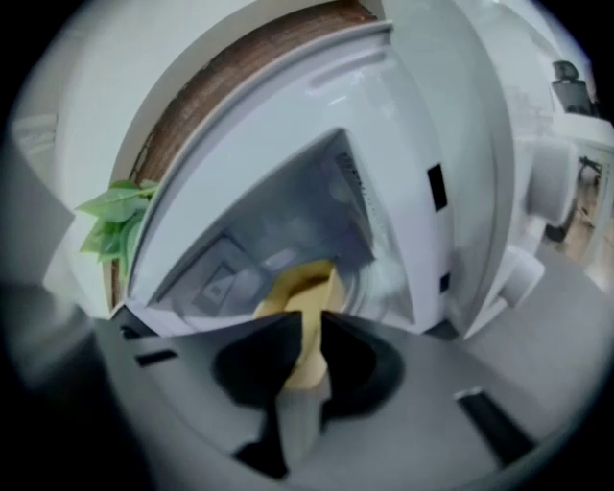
Guess how far point 413,203 is from the lens. Roughly is fine. 0.06 metres
How far off is point 396,152 from point 283,214? Roughly is fine. 0.30 metres
As seen in the photo, which lies farther from the camera: point 235,250 or point 413,253? Point 235,250
Please tell me whether point 439,203 or point 283,214 is farther from the camera. Point 283,214
